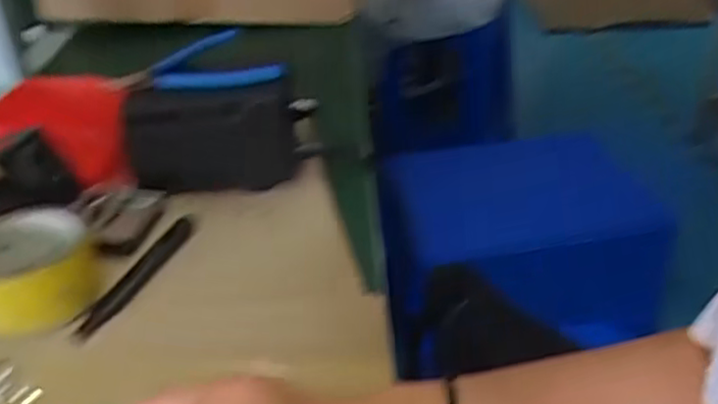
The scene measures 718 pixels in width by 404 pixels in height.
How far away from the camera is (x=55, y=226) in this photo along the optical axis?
19.45 inches

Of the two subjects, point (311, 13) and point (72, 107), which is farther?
point (311, 13)

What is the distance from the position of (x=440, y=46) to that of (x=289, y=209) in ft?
4.401

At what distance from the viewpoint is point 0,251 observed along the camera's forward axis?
1.639 feet

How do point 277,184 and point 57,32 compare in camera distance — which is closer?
point 277,184

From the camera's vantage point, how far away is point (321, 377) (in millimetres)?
428

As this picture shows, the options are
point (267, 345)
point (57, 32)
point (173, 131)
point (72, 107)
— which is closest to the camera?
point (267, 345)

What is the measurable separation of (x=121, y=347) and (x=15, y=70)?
530 mm

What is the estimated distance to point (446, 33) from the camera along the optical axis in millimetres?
1791

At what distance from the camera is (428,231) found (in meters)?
1.470

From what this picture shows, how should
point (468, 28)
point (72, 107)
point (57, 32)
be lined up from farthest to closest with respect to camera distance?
point (468, 28), point (57, 32), point (72, 107)

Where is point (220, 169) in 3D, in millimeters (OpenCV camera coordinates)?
(-119, -28, 588)

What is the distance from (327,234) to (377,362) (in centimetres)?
13.6

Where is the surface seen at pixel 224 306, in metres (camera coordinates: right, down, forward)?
(-0.093, 0.072, 0.477)

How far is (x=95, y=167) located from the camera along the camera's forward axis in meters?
0.628

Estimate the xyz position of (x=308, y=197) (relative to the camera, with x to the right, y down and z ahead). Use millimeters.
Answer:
(-43, -4, 582)

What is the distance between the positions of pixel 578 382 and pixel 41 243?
371 mm

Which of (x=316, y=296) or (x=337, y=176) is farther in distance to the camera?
(x=337, y=176)

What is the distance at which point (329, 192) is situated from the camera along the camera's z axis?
0.608 metres

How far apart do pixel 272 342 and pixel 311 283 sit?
0.199 feet

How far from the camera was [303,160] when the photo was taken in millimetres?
601

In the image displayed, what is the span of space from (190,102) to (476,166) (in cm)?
106.9

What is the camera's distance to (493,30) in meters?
2.020
